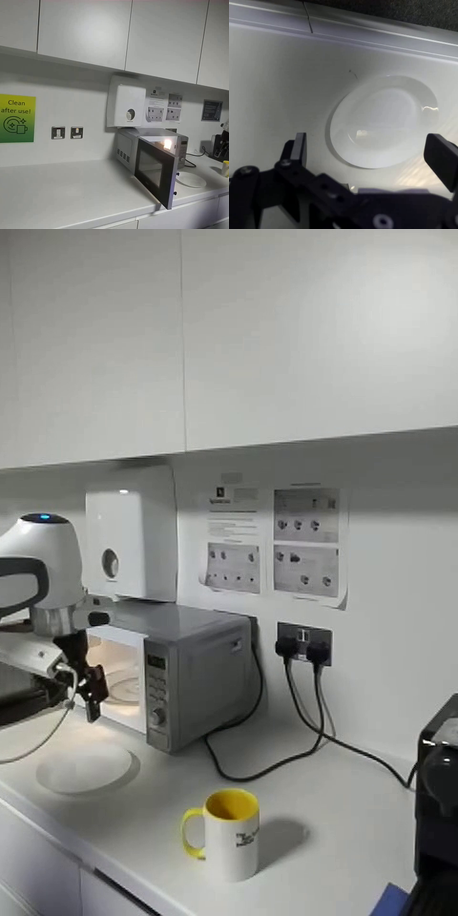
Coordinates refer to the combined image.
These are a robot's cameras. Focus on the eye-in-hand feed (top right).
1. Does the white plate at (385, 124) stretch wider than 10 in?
no
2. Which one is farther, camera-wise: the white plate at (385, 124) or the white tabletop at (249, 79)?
white plate
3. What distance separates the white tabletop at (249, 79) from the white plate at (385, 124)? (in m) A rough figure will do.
0.24
